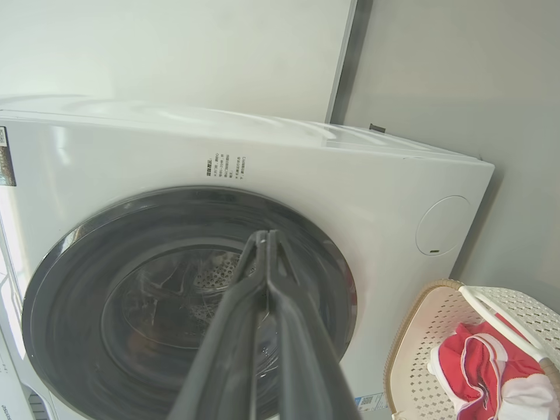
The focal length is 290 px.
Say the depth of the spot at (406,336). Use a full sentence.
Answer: The z-distance from the camera to the spot at (406,336) is 46.3 cm.
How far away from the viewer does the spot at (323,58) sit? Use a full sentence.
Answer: From the lens, the spot at (323,58) is about 92.7 cm away.
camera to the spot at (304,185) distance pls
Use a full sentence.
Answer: The spot at (304,185) is at a depth of 40.5 cm.
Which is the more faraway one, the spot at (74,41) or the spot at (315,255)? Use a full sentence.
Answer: Seen from the camera, of the spot at (74,41) and the spot at (315,255) the further one is the spot at (74,41).
